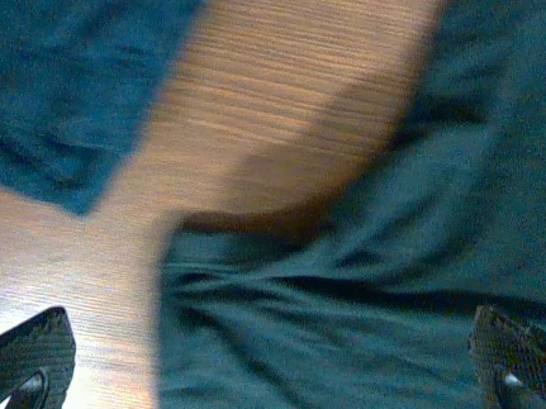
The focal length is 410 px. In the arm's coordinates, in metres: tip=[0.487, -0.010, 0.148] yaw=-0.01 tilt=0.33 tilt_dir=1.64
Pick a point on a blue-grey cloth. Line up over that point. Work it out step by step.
Blue-grey cloth: pixel (24, 42)
Spot straight below the gripper: (279, 206)
Error right in the picture ~ -0.128 m
Error up in the picture ~ 0.088 m
Picture right, in the arm's axes = (cos(yaw), sin(yaw)) = (cos(-0.01), sin(-0.01)) = (1.000, -0.010)
Picture up, in the arm's axes = (-sin(yaw), cos(yaw)) = (0.010, 1.000)
Move = error right * picture right + error up * picture up = -0.128 * (1.000, -0.010) + 0.088 * (0.010, 1.000) = (-0.127, 0.089) m
Target = tip + move = (0.487, -0.010) + (-0.127, 0.089) = (0.360, 0.079) m
Length of the move = sqrt((-0.127)**2 + 0.089**2) = 0.155 m
Lined up before moving (within 0.02 m)? 0.155 >= 0.02, so no
